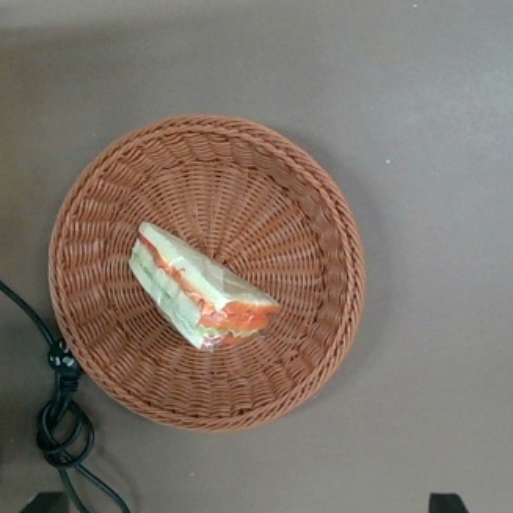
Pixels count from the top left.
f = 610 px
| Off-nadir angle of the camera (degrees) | 9 |
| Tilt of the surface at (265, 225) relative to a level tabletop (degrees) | 4 |
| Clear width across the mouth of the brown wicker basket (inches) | 10.7 |
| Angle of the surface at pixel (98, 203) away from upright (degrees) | 32 |
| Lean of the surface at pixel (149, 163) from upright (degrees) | 33 |
